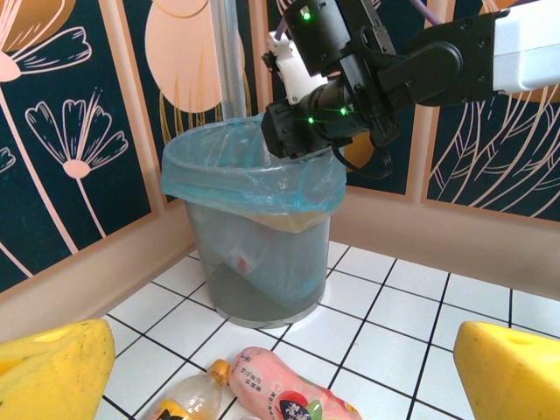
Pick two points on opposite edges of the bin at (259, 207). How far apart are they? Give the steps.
Physical size ≈ 35.8 cm
Edge pixels: (227, 121), (312, 310)
Size in pixels = √((312 − 227)² + (310 − 121)²) = 207 px
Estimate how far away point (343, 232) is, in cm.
82.7
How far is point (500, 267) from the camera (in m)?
0.666
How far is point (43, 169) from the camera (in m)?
0.513
